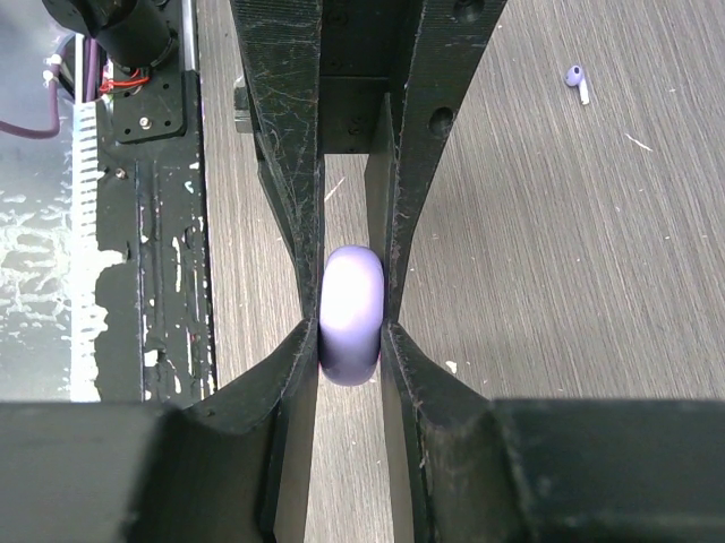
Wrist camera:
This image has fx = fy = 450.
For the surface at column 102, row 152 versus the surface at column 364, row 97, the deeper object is the surface at column 102, row 152.
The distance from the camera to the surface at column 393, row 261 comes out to 15.7 centimetres.
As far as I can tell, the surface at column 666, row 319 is 33.3 centimetres from the camera.
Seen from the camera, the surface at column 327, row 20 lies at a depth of 12.7 centimetres.
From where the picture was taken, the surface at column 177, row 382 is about 36.9 centimetres away.
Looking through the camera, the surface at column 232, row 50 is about 43.1 centimetres away.
